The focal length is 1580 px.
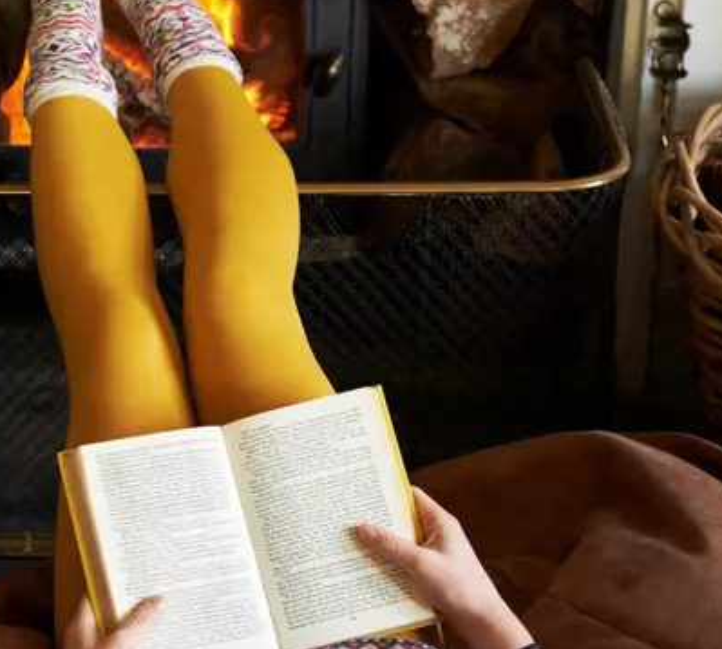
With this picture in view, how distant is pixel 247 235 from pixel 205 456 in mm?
266

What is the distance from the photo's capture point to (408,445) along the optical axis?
1965 millimetres

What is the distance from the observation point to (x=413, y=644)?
1318mm

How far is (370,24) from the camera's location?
2.15 m

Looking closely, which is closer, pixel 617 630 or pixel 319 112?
pixel 617 630

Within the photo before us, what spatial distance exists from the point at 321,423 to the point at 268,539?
0.35 feet

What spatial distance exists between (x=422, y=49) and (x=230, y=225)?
2.01ft

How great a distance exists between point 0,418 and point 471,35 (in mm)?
758

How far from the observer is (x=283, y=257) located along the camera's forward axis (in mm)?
1522

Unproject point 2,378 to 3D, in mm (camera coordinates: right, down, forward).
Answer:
(-429, 65, 1873)

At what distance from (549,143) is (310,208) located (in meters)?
0.37

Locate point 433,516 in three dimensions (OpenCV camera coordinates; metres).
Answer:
(0.06, 0.16, 1.37)

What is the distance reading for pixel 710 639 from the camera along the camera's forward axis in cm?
134

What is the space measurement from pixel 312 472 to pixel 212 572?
4.7 inches

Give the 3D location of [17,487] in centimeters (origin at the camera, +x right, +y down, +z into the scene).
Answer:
(-42, 20, 190)

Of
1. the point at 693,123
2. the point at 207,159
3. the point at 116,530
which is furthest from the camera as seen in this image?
the point at 693,123

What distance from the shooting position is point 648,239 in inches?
77.6

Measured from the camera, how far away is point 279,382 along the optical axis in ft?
4.63

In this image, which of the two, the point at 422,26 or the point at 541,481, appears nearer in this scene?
the point at 541,481

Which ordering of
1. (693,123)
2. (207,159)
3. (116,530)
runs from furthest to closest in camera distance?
(693,123) > (207,159) > (116,530)

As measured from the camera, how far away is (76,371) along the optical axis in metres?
1.44

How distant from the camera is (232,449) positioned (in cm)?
134

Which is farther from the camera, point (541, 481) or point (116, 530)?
point (541, 481)
